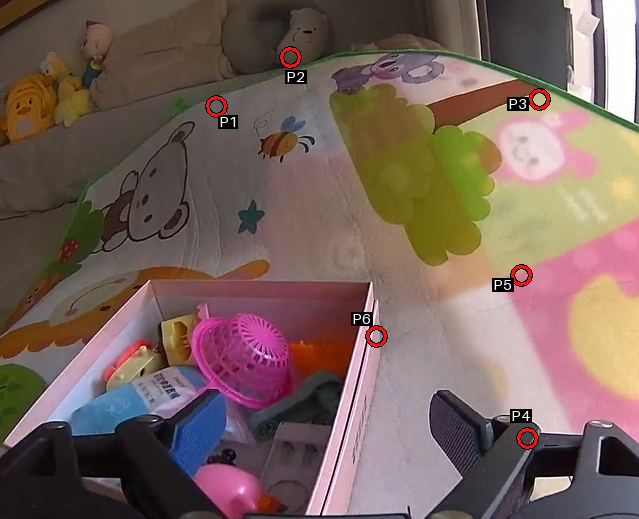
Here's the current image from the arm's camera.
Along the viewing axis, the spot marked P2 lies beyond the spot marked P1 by 17.1 inches.
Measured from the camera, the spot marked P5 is 13.3 inches away.
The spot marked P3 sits 15.9 inches from the camera.
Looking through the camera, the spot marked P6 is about 11.7 inches away.
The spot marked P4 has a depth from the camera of 3.0 inches.
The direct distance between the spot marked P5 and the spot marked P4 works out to 11.6 inches.
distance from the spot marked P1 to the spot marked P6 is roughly 20.8 inches
